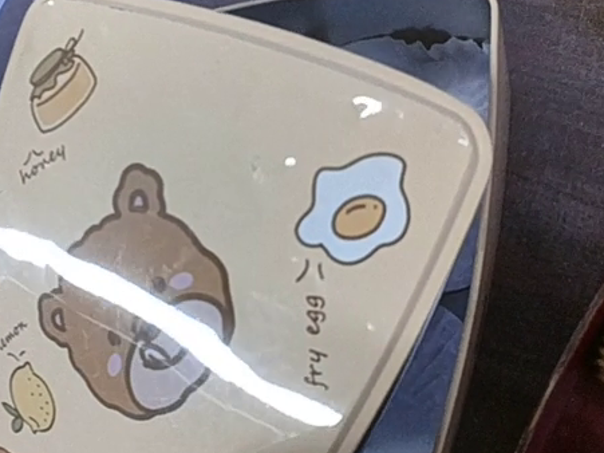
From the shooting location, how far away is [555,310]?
130mm

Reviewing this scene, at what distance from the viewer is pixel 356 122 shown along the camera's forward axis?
3.22 inches

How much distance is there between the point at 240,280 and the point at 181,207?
0.019m

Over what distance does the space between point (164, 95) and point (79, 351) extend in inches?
2.48

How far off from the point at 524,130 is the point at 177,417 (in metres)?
0.142

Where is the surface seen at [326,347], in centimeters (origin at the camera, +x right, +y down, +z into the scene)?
(0.5, 2.3, 8.3)

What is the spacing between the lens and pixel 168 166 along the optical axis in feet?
0.296

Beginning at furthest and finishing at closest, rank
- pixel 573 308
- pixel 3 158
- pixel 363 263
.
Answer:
1. pixel 573 308
2. pixel 3 158
3. pixel 363 263

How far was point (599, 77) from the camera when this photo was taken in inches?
5.39

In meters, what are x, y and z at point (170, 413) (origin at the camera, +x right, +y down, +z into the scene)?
(-0.029, 0.041, 0.091)

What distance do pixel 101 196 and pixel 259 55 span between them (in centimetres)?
4.6

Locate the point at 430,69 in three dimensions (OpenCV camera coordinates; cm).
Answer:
(4.7, -5.8, 15.6)

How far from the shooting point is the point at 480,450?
12.9 centimetres

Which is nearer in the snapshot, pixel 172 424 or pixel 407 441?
pixel 172 424

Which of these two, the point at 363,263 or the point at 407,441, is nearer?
the point at 363,263

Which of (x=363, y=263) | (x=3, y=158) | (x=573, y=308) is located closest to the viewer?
(x=363, y=263)

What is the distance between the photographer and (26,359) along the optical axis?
102 mm

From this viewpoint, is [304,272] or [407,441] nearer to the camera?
[304,272]

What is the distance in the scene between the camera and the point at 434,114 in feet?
0.258

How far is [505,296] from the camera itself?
13.8 cm

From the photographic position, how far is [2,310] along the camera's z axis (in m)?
0.104

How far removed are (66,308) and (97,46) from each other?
0.208 feet
